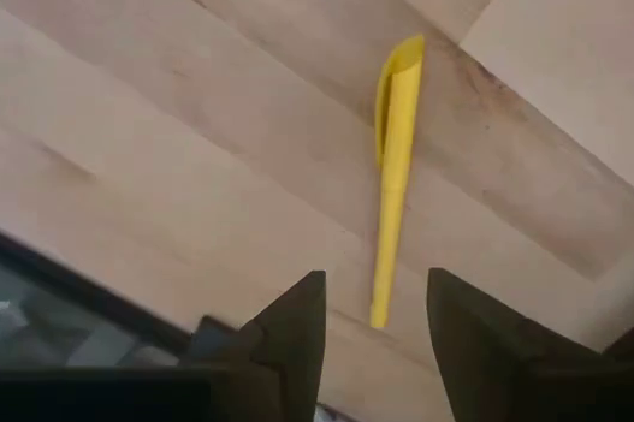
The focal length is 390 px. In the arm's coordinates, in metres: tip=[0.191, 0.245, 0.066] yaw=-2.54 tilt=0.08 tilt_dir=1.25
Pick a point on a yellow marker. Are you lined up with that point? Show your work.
Yellow marker: at (395, 168)
Going straight down, the gripper lands at: (374, 190)
Error right in the picture ≈ 0.008 m
Error up in the picture ≈ 0.013 m
Picture right, in the arm's axes = (cos(yaw), sin(yaw)) = (cos(-2.54), sin(-2.54)) = (-0.824, -0.566)
Picture up, in the arm's axes = (-sin(yaw), cos(yaw)) = (0.566, -0.824)
Move = error right * picture right + error up * picture up = 0.008 * (-0.824, -0.566) + 0.013 * (0.566, -0.824) = (0.001, -0.015) m
New position = tip + move = (0.191, 0.245) + (0.001, -0.015) = (0.192, 0.230) m
Length of the move = sqrt(0.001^2 + (-0.015)^2) = 0.015 m
Lined up (within 0.02 m)? 0.015 < 0.02, so yes
